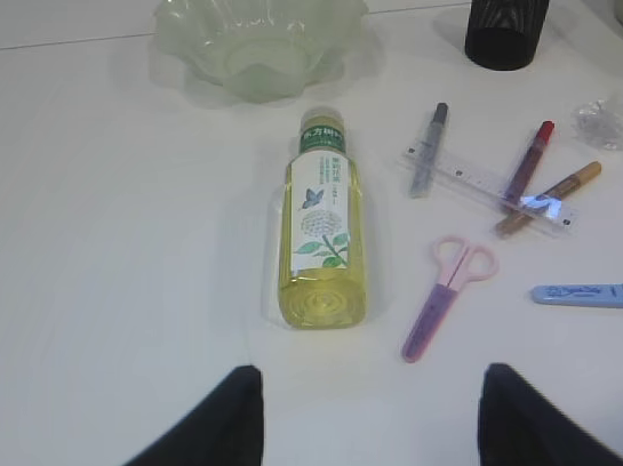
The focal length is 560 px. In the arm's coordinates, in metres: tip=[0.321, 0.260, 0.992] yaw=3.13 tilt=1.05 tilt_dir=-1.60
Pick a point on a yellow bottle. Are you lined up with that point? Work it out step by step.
Yellow bottle: at (320, 234)
Going straight down, the gripper lands: below the image
Error right in the image ≈ -0.025 m
Error up in the image ≈ 0.205 m
Image right, in the arm's axes = (cos(yaw), sin(yaw)) = (cos(3.13), sin(3.13)) = (-1.000, 0.012)
Image up, in the arm's axes = (-sin(yaw), cos(yaw)) = (-0.012, -1.000)
Move = error right × image right + error up × image up = -0.025 × (-1.000, 0.012) + 0.205 × (-0.012, -1.000) = (0.023, -0.205) m
Target = tip + move = (0.321, 0.260) + (0.023, -0.205) = (0.344, 0.055) m
Length of the move = √(0.023² + (-0.205)²) = 0.206 m
Lined up (within 0.02 m)? 0.206 ≥ 0.02, so no
